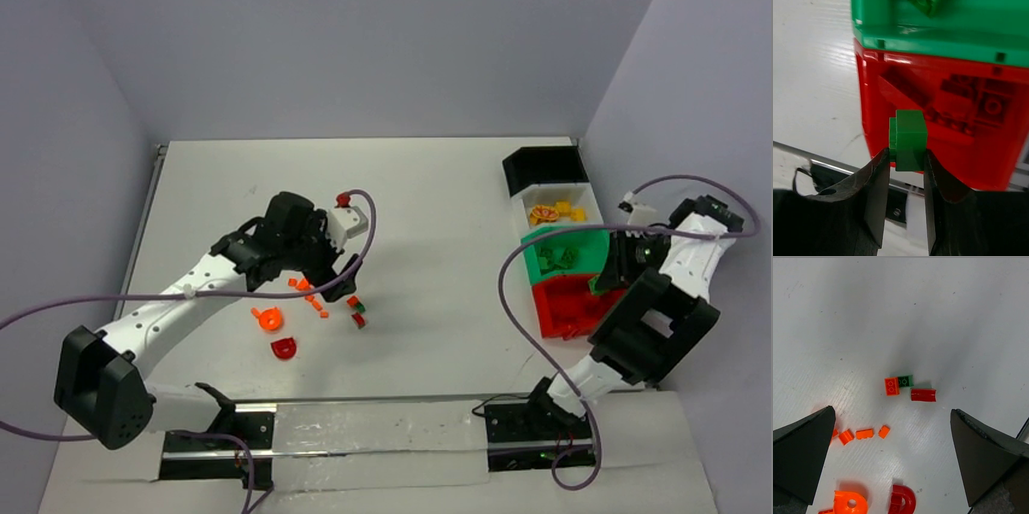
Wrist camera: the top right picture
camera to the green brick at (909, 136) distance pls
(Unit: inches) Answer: 5 inches.
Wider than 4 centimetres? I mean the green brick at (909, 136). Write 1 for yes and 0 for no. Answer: 0
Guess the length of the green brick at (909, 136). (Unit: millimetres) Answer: 42 millimetres.
